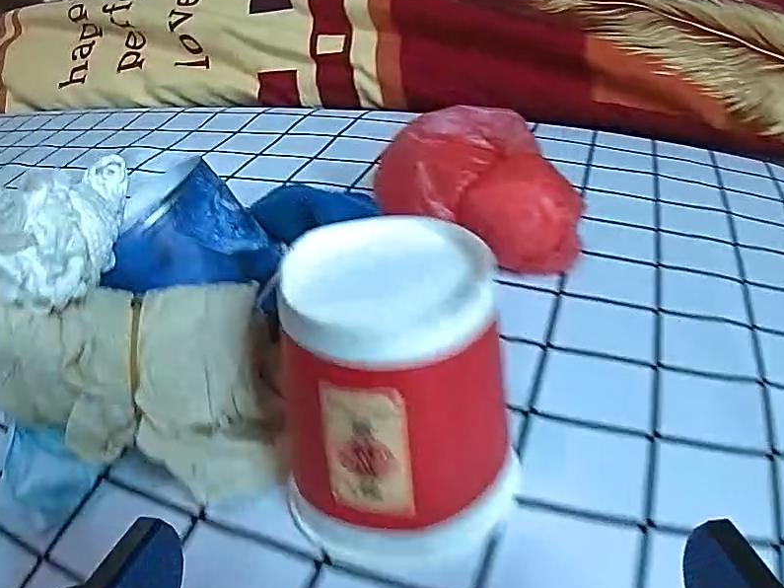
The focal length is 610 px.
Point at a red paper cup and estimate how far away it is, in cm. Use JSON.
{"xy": [394, 381], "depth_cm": 13.0}
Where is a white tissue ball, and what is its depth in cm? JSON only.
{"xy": [49, 233], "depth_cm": 14.9}
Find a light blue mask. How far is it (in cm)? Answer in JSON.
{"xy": [44, 470], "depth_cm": 16.8}
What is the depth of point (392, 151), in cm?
27.4
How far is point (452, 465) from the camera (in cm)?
14.9
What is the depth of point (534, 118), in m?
0.446
